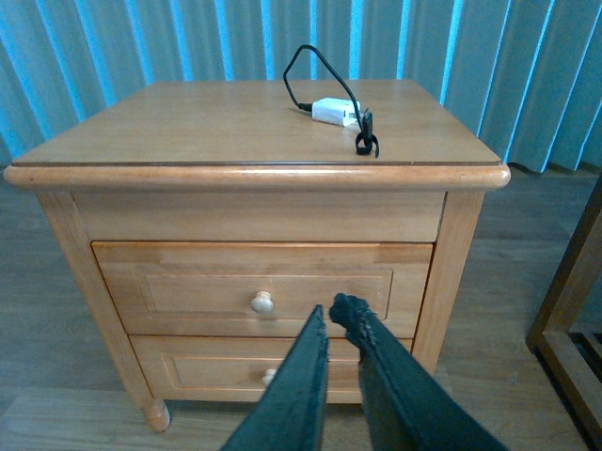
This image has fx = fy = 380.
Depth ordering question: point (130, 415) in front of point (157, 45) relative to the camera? yes
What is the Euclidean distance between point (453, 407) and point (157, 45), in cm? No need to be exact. around 152cm
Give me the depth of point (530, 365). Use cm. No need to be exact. around 74cm
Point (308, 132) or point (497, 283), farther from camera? point (497, 283)
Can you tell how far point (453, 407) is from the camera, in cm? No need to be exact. around 6cm
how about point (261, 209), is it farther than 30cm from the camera yes
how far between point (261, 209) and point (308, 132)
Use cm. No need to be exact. around 11cm
